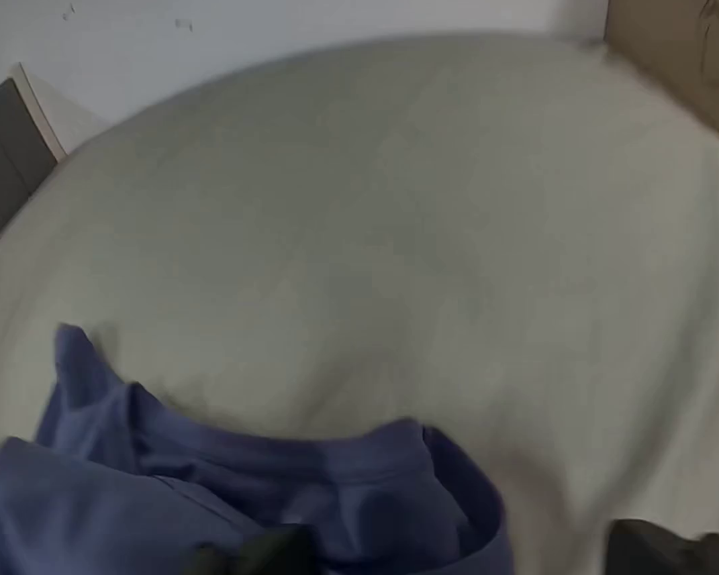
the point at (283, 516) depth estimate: 134 millimeters.
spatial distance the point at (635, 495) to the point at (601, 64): 629 millimeters.
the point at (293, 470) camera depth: 142 millimeters.
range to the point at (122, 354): 222 millimeters.
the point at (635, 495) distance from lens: 99 millimeters.
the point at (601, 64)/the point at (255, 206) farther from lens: The point at (601, 64).
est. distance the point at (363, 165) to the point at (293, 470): 230 millimeters.
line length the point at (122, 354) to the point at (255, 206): 142 millimeters.
